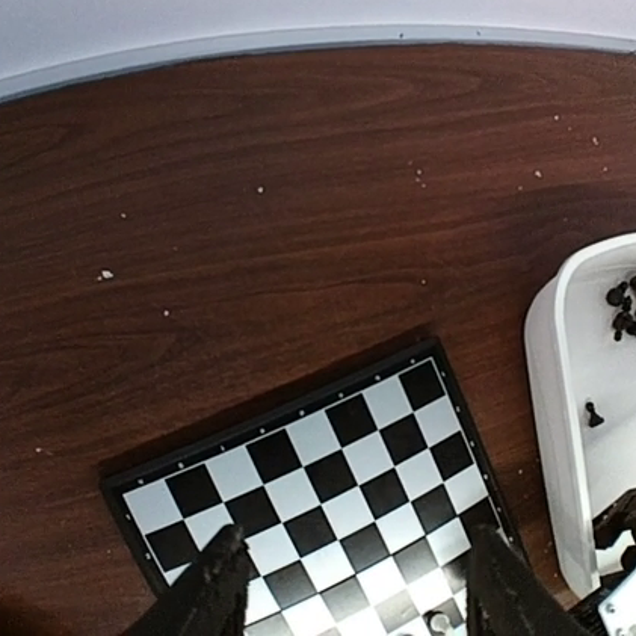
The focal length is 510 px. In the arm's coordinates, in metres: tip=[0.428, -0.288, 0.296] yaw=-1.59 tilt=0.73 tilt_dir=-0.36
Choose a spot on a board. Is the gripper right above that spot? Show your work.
Board: pixel (311, 491)
Spot straight below the gripper: (247, 455)
Offset right in the picture ≈ 0.048 m
Offset up in the picture ≈ -0.026 m
Picture right, in the arm's axes = (cos(yaw), sin(yaw)) = (cos(-1.59), sin(-1.59)) = (-0.019, -1.000)
Picture up, in the arm's axes = (-sin(yaw), cos(yaw)) = (1.000, -0.019)
Move = offset right × picture right + offset up × picture up = 0.048 × (-0.019, -1.000) + (-0.026) × (1.000, -0.019) = (-0.027, -0.048) m
Target = tip + move = (0.428, -0.288) + (-0.027, -0.048) = (0.401, -0.336) m
Length of the move = √((-0.027)² + (-0.048)²) = 0.055 m
Lined up (within 0.02 m)? 0.055 ≥ 0.02, so no
